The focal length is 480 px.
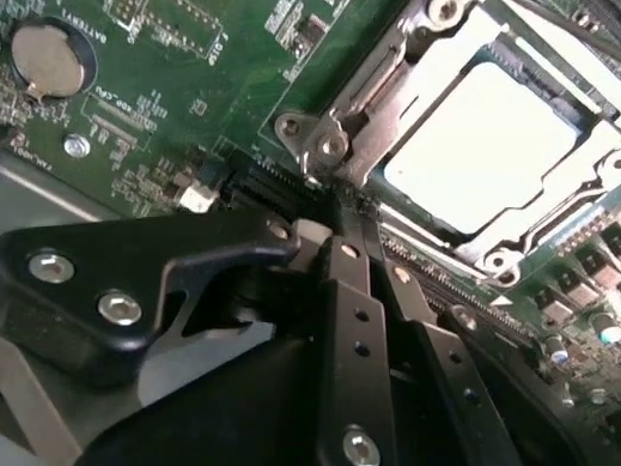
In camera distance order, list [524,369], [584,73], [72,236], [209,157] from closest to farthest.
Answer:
[72,236]
[524,369]
[584,73]
[209,157]

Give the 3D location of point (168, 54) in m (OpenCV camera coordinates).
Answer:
(-0.040, -0.050, 0.134)

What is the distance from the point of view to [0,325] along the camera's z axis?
0.068 metres

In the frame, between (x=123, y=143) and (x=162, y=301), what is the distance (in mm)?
92

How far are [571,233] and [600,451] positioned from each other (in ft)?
0.291

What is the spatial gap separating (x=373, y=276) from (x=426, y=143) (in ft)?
0.136

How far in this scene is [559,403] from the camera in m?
0.099

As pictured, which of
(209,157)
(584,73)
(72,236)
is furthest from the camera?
(209,157)

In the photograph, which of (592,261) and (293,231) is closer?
(293,231)

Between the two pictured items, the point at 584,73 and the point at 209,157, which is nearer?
the point at 584,73

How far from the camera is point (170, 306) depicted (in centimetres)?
9.2

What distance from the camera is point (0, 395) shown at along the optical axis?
7.5cm

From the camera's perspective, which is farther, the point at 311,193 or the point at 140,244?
the point at 311,193

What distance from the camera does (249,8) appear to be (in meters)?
0.126

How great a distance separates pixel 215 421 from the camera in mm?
65

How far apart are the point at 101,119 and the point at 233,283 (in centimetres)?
7.8

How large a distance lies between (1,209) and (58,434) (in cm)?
10.8

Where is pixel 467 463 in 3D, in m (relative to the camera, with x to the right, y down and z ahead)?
(0.023, 0.033, 0.068)

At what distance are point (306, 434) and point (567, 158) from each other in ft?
0.374

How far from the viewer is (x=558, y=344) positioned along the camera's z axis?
0.182 m

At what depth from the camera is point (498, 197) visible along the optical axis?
144mm

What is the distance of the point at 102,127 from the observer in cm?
14.9

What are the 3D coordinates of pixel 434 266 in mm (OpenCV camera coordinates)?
(45, 12, 170)
